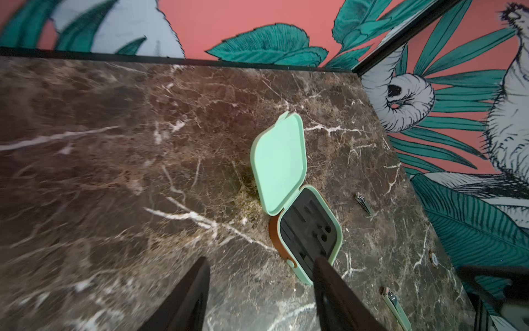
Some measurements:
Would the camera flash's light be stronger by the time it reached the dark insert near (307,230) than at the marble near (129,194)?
No.

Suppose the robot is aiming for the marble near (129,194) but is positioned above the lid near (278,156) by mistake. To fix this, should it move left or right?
Left.

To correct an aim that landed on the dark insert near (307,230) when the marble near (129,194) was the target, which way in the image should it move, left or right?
Left.

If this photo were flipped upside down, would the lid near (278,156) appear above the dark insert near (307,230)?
No.

